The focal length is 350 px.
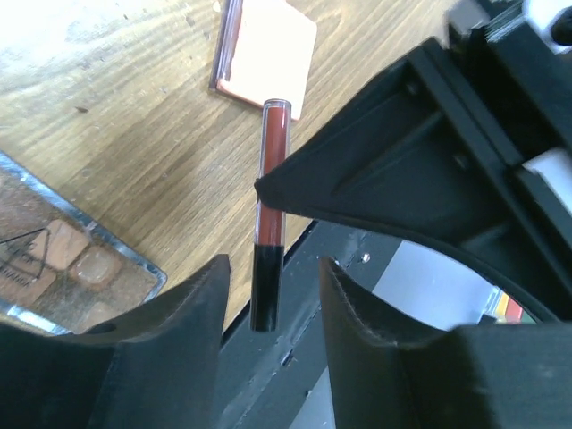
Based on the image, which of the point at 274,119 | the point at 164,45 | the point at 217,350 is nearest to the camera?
the point at 217,350

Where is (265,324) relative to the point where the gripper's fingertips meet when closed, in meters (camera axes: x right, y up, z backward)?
(-0.003, -0.027, -0.002)

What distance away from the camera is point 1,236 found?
14.1 cm

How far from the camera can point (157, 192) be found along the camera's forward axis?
0.633 ft

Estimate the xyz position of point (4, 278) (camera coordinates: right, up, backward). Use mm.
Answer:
(-118, -25, -145)

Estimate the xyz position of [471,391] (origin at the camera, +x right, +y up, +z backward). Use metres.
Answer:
(0.016, -0.015, -0.030)

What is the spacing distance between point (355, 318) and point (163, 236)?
5.83 inches

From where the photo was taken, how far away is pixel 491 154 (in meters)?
0.10

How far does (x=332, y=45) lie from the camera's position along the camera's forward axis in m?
0.27

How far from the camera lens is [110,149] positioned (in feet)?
0.56

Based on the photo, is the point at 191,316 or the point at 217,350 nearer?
the point at 191,316

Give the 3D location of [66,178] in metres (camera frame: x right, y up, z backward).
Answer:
(-0.103, 0.019, -0.161)

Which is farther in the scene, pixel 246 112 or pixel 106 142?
pixel 246 112

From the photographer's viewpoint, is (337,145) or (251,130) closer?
(337,145)

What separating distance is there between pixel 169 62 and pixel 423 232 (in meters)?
0.15

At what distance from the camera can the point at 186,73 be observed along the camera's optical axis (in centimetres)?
19.2

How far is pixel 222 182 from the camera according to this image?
8.71 inches

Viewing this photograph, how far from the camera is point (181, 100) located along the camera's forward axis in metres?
0.19

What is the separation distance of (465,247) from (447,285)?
464mm

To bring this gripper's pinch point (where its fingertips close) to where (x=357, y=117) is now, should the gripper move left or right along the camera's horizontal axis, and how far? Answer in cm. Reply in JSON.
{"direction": "right", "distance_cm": 3.2}

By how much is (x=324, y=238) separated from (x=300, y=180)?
16.9 centimetres

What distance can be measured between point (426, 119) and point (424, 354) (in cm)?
9.2

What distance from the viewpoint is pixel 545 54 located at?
0.09 m

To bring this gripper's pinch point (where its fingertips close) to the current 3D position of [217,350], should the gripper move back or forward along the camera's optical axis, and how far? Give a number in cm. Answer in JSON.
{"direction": "back", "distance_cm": 3.8}

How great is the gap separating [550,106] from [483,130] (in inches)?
0.67

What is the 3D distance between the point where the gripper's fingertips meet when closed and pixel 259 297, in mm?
17

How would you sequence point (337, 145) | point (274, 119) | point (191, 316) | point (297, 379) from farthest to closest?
1. point (297, 379)
2. point (274, 119)
3. point (337, 145)
4. point (191, 316)
